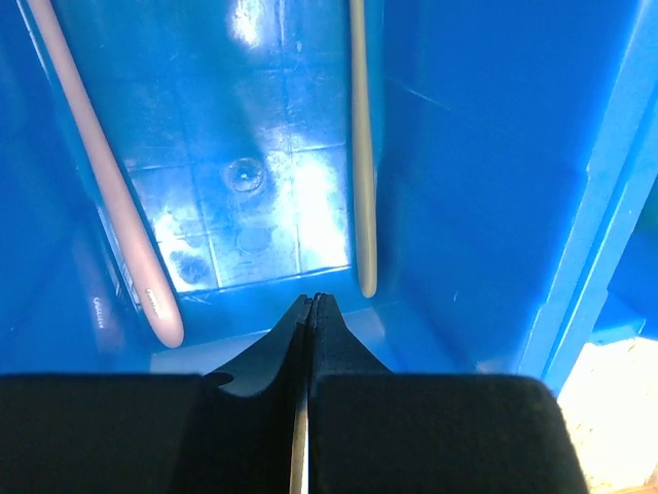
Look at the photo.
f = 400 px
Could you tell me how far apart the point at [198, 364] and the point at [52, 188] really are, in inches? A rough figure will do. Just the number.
4
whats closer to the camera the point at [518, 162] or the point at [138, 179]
point at [518, 162]
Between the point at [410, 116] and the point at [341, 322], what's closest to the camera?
point at [341, 322]
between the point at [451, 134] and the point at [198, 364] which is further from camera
point at [198, 364]
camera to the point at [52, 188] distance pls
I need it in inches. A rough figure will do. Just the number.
5
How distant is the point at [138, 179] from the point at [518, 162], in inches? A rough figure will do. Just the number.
6
